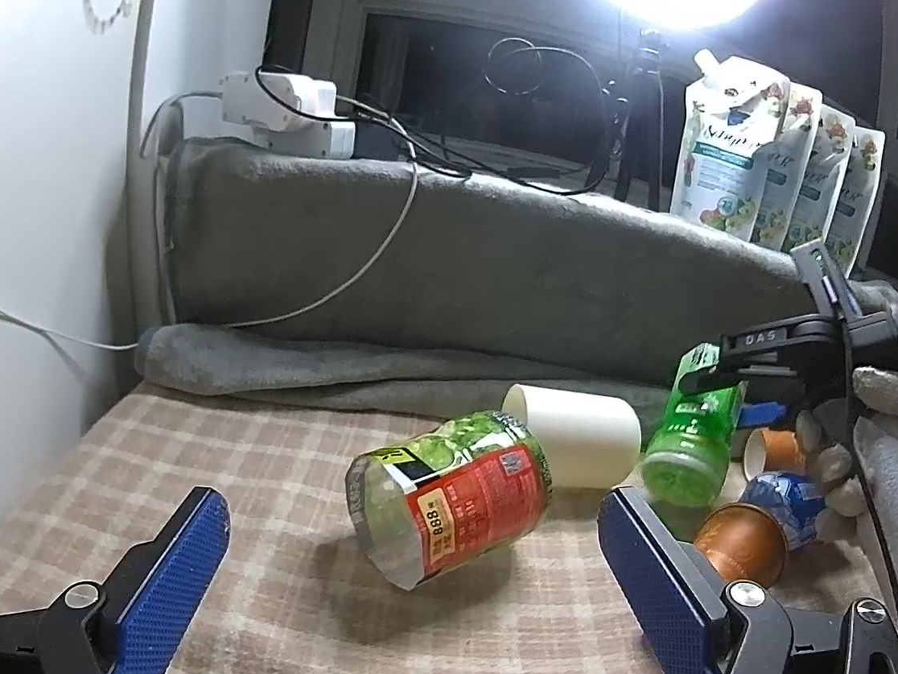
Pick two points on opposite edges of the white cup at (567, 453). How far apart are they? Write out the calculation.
Physical size ≈ 6.9 cm
Opposite edges: (563, 487), (576, 392)
Size in the image = sqrt((576 - 563)^2 + (487 - 392)^2) = 96 px
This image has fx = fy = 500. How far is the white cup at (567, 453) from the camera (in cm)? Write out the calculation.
Distance from the camera = focal length * physical size / size in the image = 500 * 6.9 / 96 = 35.9 cm
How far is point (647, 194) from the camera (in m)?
0.459
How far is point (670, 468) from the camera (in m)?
0.304
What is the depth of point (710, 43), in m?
0.877
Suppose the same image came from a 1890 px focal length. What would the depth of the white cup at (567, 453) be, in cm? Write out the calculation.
Distance from the camera = focal length * physical size / size in the image = 1890 * 6.9 / 96 = 135.8 cm
